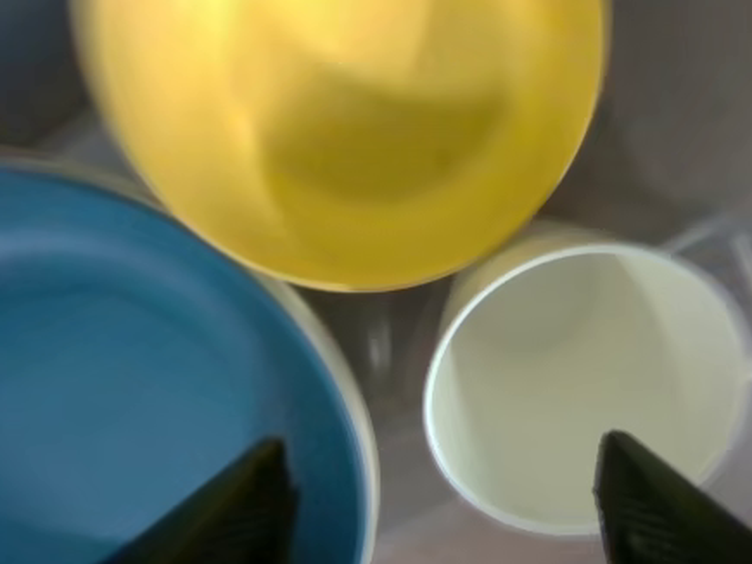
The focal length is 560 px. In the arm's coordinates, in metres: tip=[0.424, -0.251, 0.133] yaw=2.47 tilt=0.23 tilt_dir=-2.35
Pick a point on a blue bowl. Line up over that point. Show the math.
Blue bowl: pixel (106, 358)
Where the gripper would land: (442, 279)
Gap right in the picture ≈ -0.119 m
Gap up in the picture ≈ -0.023 m
Picture right, in the arm's axes = (cos(yaw), sin(yaw)) = (cos(2.47), sin(2.47)) = (-0.783, 0.622)
Picture up, in the arm's axes = (-sin(yaw), cos(yaw)) = (-0.622, -0.783)
Move = gap right × picture right + gap up × picture up = -0.119 × (-0.783, 0.622) + (-0.023) × (-0.622, -0.783) = (0.107, -0.056) m
New position = tip + move = (0.424, -0.251) + (0.107, -0.056) = (0.531, -0.307) m
Distance to move = √(0.107² + (-0.056)²) = 0.121 m
Already lined up (within 0.02 m)? 0.121 ≥ 0.02, so no
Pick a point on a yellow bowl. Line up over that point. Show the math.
Yellow bowl: pixel (348, 92)
Where the gripper would land: (442, 279)
Gap right in the picture ≈ -0.031 m
Gap up in the picture ≈ 0.068 m
Picture right, in the arm's axes = (cos(yaw), sin(yaw)) = (cos(2.47), sin(2.47)) = (-0.783, 0.622)
Picture up, in the arm's axes = (-sin(yaw), cos(yaw)) = (-0.622, -0.783)
Move = gap right × picture right + gap up × picture up = -0.031 × (-0.783, 0.622) + 0.068 × (-0.622, -0.783) = (-0.018, -0.073) m
New position = tip + move = (0.424, -0.251) + (-0.018, -0.073) = (0.406, -0.324) m
Distance to move = √((-0.018)² + (-0.073)²) = 0.075 m
Already lined up (within 0.02 m)? 0.075 ≥ 0.02, so no
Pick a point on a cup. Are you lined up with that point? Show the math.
Cup: pixel (597, 343)
Where the gripper would land: (442, 279)
Gap right in the picture ≈ 0.059 m
Gap up in the picture ≈ -0.022 m
Picture right, in the arm's axes = (cos(yaw), sin(yaw)) = (cos(2.47), sin(2.47)) = (-0.783, 0.622)
Picture up, in the arm's axes = (-sin(yaw), cos(yaw)) = (-0.622, -0.783)
Move = gap right × picture right + gap up × picture up = 0.059 × (-0.783, 0.622) + (-0.022) × (-0.622, -0.783) = (-0.033, 0.054) m
New position = tip + move = (0.424, -0.251) + (-0.033, 0.054) = (0.391, -0.197) m
Distance to move = √((-0.033)² + 0.054²) = 0.063 m
Lined up (within 0.02 m)? 0.063 ≥ 0.02, so no
